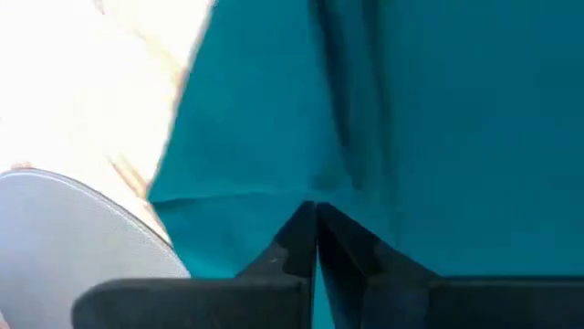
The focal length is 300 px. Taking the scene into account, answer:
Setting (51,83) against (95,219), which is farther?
(95,219)

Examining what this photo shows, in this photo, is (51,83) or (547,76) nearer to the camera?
(547,76)

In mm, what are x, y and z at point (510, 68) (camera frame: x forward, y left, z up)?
(81, -61, 27)

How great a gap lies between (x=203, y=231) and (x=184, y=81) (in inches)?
2.92

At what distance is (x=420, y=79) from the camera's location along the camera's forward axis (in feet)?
0.299

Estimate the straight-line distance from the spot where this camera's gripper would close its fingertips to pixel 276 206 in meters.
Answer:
0.027

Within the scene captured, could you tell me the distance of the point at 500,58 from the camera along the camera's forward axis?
0.268 ft

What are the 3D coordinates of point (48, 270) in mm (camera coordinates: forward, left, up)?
(250, 205, -90)

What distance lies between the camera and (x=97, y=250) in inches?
8.15

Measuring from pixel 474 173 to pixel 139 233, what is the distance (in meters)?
0.178

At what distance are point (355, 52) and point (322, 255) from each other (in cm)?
6.5

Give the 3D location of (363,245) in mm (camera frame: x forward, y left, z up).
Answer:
(71, -18, -19)

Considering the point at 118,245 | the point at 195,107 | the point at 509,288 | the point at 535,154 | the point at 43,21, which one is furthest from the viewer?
the point at 118,245

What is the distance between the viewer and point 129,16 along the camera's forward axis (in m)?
0.131

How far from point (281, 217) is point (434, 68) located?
3.24 inches

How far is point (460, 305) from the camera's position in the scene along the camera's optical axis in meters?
0.035

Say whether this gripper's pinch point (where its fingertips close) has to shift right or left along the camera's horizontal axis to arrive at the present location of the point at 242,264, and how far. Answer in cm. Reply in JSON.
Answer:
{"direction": "left", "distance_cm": 3.5}

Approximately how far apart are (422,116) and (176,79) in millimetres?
102

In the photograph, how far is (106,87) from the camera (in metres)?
0.152

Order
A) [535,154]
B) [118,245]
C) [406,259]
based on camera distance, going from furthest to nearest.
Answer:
[118,245] → [535,154] → [406,259]

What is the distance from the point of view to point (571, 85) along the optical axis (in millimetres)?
78

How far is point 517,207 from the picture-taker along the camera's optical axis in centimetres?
9.1

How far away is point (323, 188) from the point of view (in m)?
0.119

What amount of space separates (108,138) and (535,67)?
0.188m

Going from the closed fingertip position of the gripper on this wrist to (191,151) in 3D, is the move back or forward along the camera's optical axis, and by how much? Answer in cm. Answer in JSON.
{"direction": "forward", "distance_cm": 2.6}

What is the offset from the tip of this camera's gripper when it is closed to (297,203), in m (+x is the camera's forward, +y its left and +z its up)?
(0.016, 0.007, 0.002)
